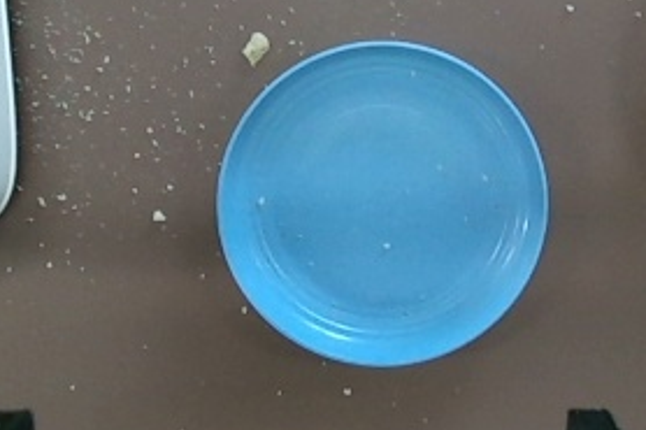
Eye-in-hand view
- Before the grasp: does the blue plate at [382, 182] fit within a 50 centimetres grip aperture?
- Yes.
